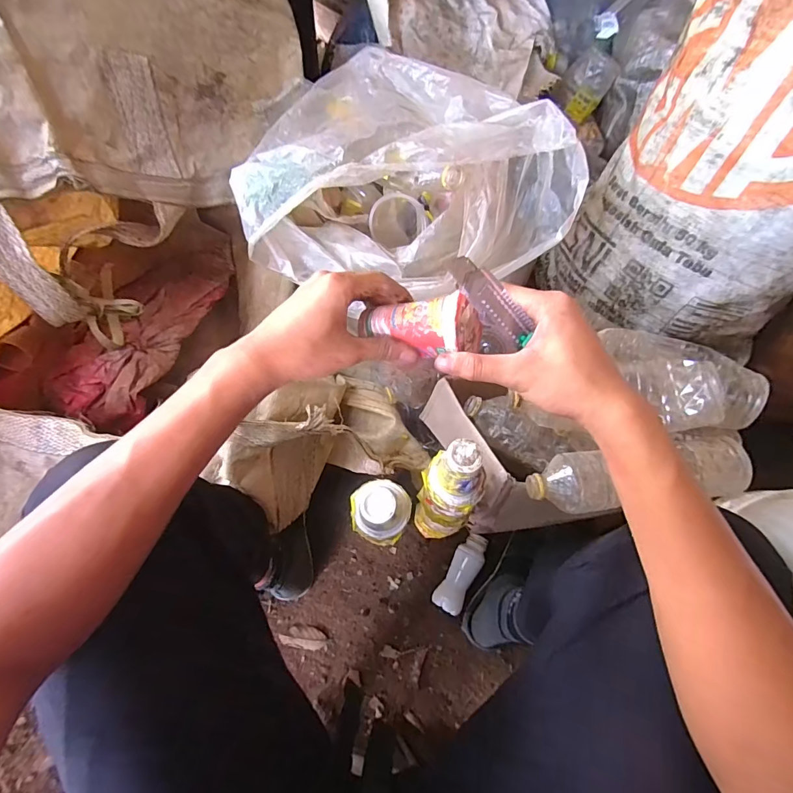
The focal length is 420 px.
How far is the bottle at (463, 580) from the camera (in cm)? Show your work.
Edge pixels: (479, 535), (443, 611)
Physical span ≈ 15.1 cm
Span in the image = √((479 − 443)² + (611 − 535)²) = 84 px
Distance from the camera = focal length × physical span ÷ span in the image = 420 × 15.1 ÷ 84 = 75.5 cm
